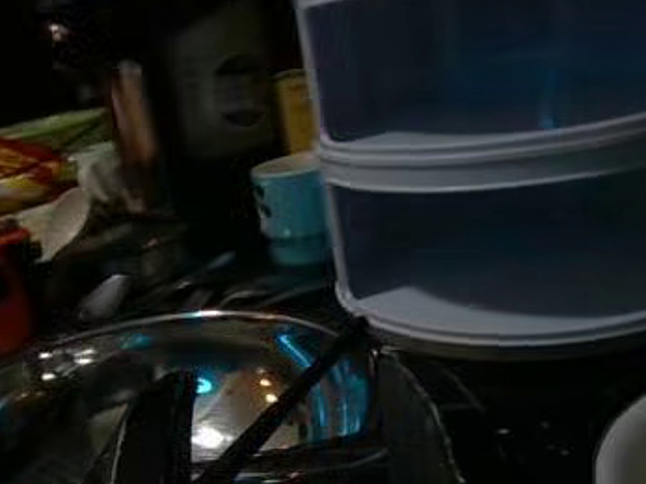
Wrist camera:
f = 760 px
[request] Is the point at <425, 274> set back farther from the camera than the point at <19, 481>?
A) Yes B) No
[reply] A)
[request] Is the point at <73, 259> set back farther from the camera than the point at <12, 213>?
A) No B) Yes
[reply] A)
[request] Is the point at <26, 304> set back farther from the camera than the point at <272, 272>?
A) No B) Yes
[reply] A)
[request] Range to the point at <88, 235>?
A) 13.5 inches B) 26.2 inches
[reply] B)
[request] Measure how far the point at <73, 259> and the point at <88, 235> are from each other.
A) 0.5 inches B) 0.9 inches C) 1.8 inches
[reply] C)
